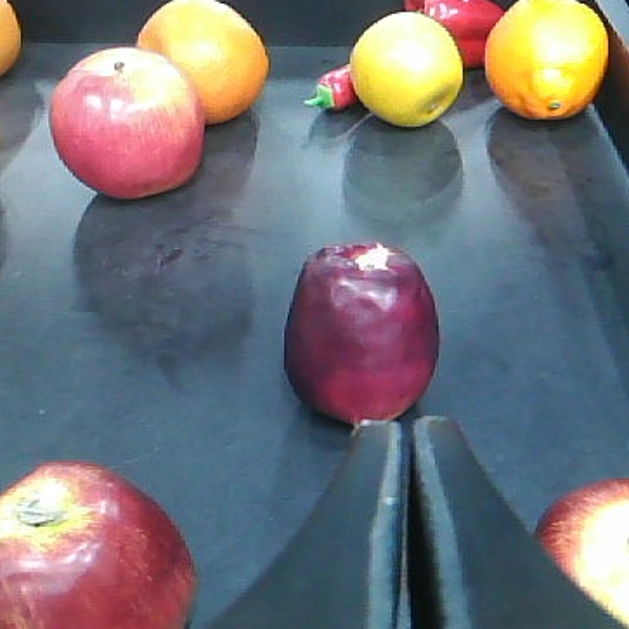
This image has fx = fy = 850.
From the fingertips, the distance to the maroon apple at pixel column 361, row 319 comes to 26 cm.
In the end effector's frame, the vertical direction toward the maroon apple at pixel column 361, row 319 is down.
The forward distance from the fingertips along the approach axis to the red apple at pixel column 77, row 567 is 12 cm.
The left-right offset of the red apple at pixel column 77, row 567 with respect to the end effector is 10 cm left.
